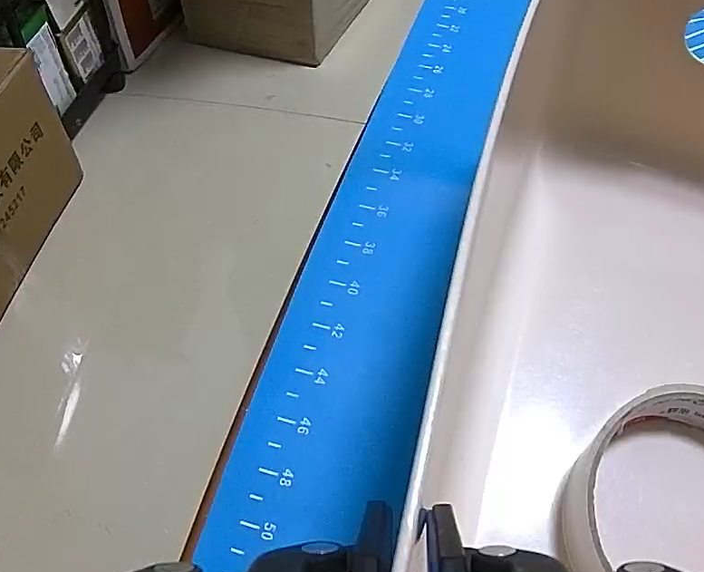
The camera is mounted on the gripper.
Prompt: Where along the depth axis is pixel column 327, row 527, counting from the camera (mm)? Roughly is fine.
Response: approx. 216mm

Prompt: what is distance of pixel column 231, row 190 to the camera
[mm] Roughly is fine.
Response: approx. 907mm

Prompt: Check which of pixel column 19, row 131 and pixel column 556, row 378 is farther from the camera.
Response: pixel column 19, row 131

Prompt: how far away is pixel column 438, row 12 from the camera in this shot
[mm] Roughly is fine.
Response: approx. 368mm

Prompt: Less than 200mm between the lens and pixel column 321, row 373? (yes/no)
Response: no

